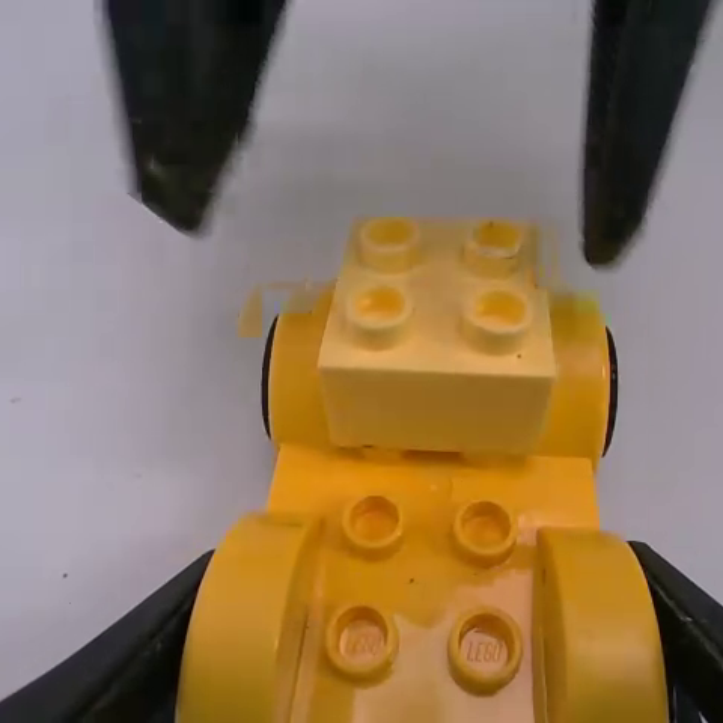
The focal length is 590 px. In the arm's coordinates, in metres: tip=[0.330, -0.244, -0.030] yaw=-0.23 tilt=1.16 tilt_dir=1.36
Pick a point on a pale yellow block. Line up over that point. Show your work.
Pale yellow block: at (437, 396)
Going straight down, the gripper lands at: (422, 580)
Gap right in the image ≈ 0.003 m
Gap up in the image ≈ 0.016 m
Image right, in the arm's axes = (cos(yaw), sin(yaw)) = (cos(-0.23), sin(-0.23)) = (0.974, -0.228)
Image up, in the arm's axes = (-sin(yaw), cos(yaw)) = (0.228, 0.974)
Move = gap right × image right + gap up × image up = 0.003 × (0.974, -0.228) + 0.016 × (0.228, 0.974) = (0.007, 0.015) m
Goal = tip + move = (0.330, -0.244) + (0.007, 0.015) = (0.337, -0.229) m
Distance to move = √(0.007² + 0.015²) = 0.017 m
Lined up before the move (within 0.02 m)? 0.017 < 0.02, so yes
